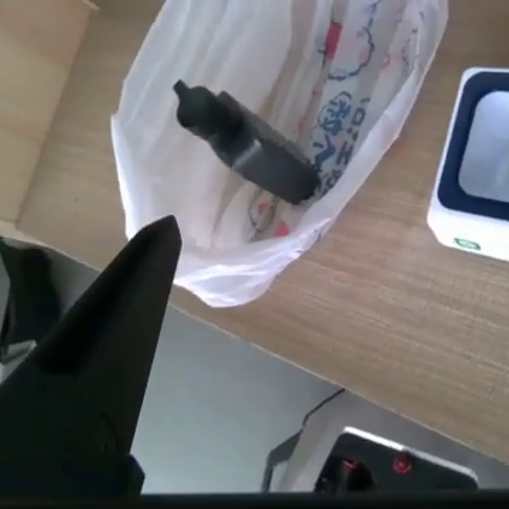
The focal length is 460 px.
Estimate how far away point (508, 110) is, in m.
0.281
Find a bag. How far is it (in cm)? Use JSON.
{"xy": [320, 62], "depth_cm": 43.2}
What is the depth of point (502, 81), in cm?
28.3
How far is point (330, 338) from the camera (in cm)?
37.6
